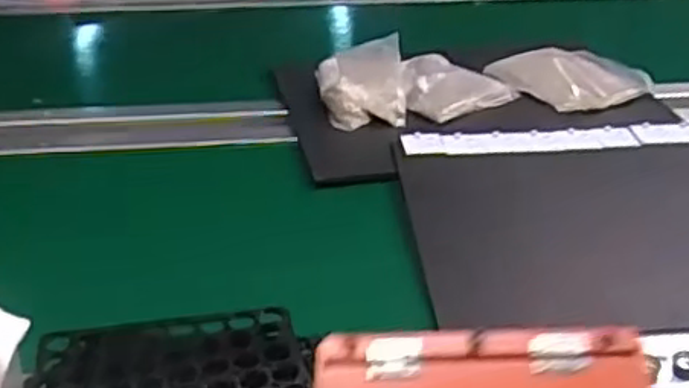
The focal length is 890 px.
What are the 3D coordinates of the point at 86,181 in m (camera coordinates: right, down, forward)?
(-0.304, -0.014, 1.049)

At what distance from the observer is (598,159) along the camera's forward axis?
41.42 inches

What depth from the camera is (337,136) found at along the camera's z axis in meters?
1.081

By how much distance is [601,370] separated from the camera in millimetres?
439

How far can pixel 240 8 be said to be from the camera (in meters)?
1.538

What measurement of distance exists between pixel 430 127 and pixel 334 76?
5.55 inches

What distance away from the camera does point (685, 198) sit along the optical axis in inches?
38.85

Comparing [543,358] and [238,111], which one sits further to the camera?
[238,111]

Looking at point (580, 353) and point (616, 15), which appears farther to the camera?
point (616, 15)

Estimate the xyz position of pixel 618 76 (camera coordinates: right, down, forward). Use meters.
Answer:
(0.363, -0.156, 1.178)

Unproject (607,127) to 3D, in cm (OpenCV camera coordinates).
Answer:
(32.3, -8.2, 109.3)

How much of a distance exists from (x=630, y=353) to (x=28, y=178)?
0.813m

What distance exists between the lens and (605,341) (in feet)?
1.467

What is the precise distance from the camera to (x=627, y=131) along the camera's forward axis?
1.076 meters

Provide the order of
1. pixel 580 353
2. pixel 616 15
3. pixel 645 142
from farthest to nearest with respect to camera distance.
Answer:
pixel 616 15
pixel 645 142
pixel 580 353

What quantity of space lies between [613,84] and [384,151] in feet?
1.127

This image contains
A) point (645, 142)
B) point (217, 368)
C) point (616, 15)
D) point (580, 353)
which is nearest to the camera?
point (580, 353)

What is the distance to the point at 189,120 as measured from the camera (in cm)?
117.5

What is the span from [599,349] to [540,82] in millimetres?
774

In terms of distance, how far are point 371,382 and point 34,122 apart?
33.18 inches

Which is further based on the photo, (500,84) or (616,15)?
(616,15)

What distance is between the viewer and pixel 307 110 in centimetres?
114.9

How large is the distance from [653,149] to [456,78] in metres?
0.275
